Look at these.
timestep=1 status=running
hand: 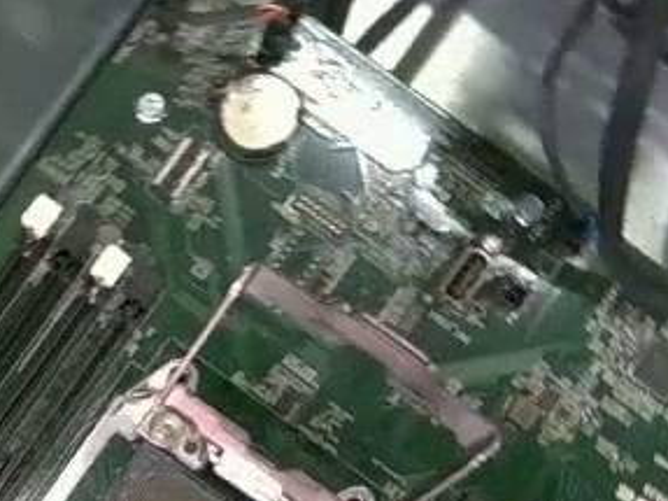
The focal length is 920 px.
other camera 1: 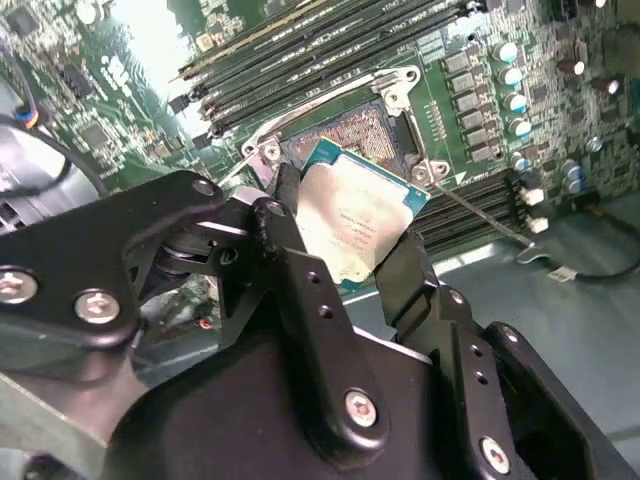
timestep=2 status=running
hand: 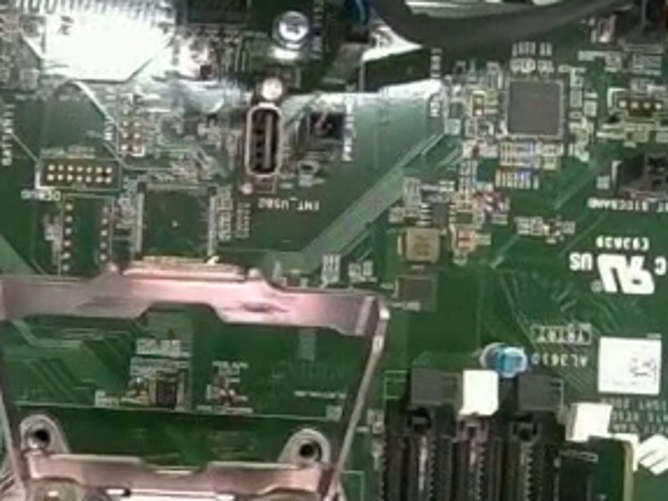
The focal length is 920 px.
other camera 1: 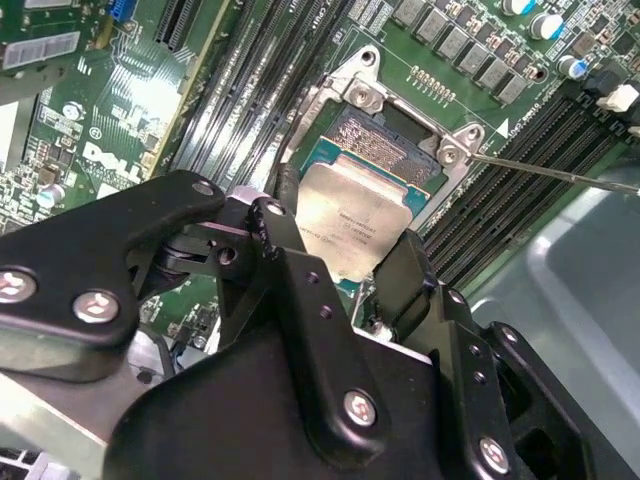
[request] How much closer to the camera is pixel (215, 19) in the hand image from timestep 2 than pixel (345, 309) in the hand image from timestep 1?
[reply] 45 mm
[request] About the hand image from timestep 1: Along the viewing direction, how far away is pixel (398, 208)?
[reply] 249 mm
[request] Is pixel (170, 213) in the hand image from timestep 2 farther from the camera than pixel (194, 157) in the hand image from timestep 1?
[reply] no
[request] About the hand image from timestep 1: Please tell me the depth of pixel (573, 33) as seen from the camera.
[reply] 276 mm
